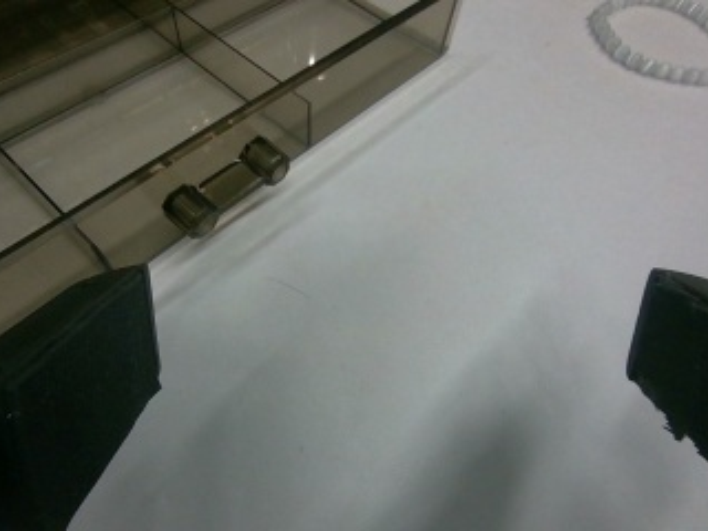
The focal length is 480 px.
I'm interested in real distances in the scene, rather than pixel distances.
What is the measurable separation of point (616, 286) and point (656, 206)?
1.51 inches

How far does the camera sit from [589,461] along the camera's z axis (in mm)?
114

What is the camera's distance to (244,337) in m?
0.123

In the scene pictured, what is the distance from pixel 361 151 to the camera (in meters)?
0.160

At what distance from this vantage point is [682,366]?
0.072 m

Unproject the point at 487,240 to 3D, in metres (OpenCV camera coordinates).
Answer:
(0.040, -0.008, 0.145)

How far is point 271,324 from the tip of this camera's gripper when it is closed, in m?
0.033

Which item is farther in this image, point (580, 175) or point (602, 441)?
point (580, 175)

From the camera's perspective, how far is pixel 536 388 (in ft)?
0.402

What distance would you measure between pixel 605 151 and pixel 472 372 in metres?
0.101

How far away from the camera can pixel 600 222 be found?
0.501 ft

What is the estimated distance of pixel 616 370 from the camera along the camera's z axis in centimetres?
12.7

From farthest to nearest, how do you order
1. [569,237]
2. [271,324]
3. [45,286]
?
[569,237] → [271,324] → [45,286]

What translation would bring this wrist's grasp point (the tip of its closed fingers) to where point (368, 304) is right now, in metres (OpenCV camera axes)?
(-0.004, 0.003, 0.017)

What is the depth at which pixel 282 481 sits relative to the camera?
106 millimetres

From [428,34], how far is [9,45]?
150mm

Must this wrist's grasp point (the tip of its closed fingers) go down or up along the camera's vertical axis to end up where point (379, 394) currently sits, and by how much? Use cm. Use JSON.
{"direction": "down", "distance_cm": 2.4}

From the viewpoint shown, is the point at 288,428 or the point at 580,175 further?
the point at 580,175

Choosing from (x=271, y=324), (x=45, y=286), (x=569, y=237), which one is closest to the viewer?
(x=45, y=286)

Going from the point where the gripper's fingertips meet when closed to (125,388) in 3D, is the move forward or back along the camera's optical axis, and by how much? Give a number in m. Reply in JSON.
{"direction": "back", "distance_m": 0.039}

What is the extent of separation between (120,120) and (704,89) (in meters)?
0.222

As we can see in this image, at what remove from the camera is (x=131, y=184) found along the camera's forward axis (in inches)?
4.22

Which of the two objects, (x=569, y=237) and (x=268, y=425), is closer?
(x=268, y=425)

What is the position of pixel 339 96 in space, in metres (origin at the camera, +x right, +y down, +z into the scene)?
(-0.005, -0.053, 0.151)

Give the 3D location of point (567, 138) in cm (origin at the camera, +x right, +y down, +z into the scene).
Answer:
(7.6, -4.5, 17.2)

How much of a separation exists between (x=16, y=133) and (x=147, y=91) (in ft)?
0.141

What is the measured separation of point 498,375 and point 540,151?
85 mm
